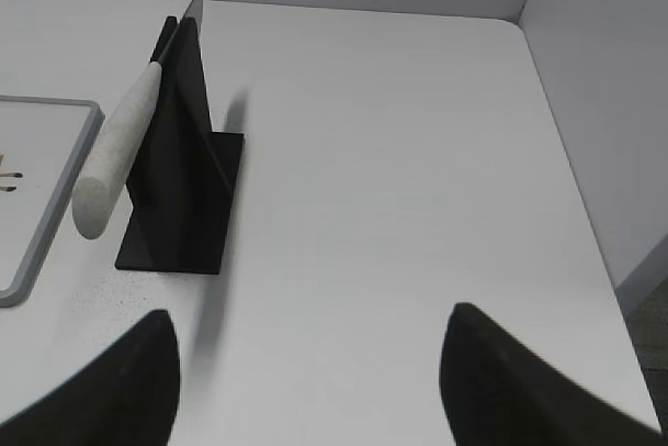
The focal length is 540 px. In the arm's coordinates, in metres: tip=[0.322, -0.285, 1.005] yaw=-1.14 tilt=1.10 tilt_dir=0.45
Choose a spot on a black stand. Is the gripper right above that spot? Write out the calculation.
Black stand: at (184, 160)
Going straight down, the gripper lands: below the image
Error right in the image ~ -0.096 m
Error up in the image ~ 0.239 m
Image right, in the arm's axes = (cos(yaw), sin(yaw)) = (cos(-1.14), sin(-1.14)) = (0.418, -0.909)
Image up, in the arm's axes = (-sin(yaw), cos(yaw)) = (0.909, 0.418)
Move = error right * image right + error up * image up = -0.096 * (0.418, -0.909) + 0.239 * (0.909, 0.418) = (0.177, 0.187) m
Goal = tip + move = (0.322, -0.285) + (0.177, 0.187) = (0.499, -0.098) m
Length of the move = sqrt(0.177**2 + 0.187**2) = 0.257 m
Lined up (within 0.02 m)? 0.257 >= 0.02, so no
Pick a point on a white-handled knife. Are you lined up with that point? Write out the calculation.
White-handled knife: at (114, 144)
Going straight down, the gripper lands: below the image
Error right in the image ~ -0.103 m
Error up in the image ~ 0.162 m
Image right, in the arm's axes = (cos(yaw), sin(yaw)) = (cos(-1.14), sin(-1.14)) = (0.418, -0.909)
Image up, in the arm's axes = (-sin(yaw), cos(yaw)) = (0.909, 0.418)
Move = error right * image right + error up * image up = -0.103 * (0.418, -0.909) + 0.162 * (0.909, 0.418) = (0.104, 0.161) m
Goal = tip + move = (0.322, -0.285) + (0.104, 0.161) = (0.426, -0.124) m
Length of the move = sqrt(0.104**2 + 0.161**2) = 0.192 m
Lined up (within 0.02 m)? 0.192 >= 0.02, so no
